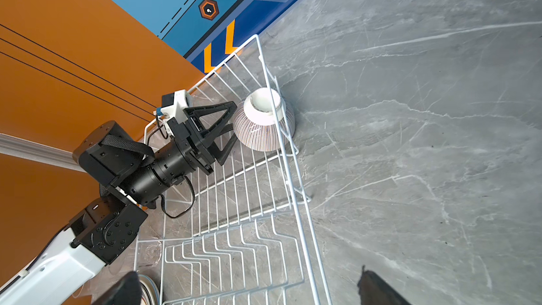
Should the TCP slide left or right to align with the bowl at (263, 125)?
Should be right.
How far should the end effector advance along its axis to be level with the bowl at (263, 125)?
Estimated 283mm.
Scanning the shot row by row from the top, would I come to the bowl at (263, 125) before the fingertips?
Yes.
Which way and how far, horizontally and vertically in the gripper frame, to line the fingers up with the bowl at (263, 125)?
Shift 27mm right and 33mm down.
